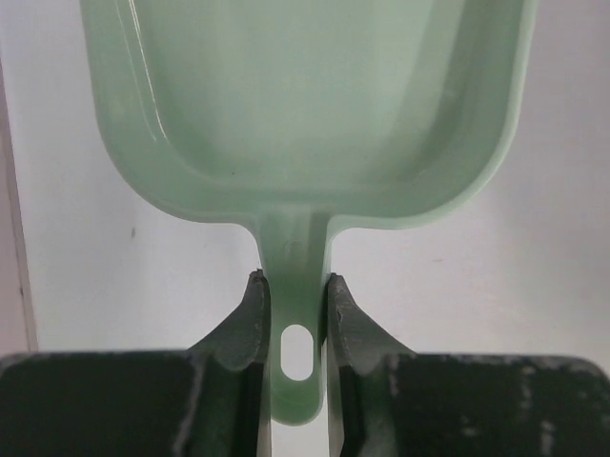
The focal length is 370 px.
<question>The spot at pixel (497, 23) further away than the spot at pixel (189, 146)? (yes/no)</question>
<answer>No</answer>
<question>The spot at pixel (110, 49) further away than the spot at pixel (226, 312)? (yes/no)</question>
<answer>No</answer>
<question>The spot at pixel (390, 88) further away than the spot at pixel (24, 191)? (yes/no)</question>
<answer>No</answer>
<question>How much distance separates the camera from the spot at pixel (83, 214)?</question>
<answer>32.8cm</answer>
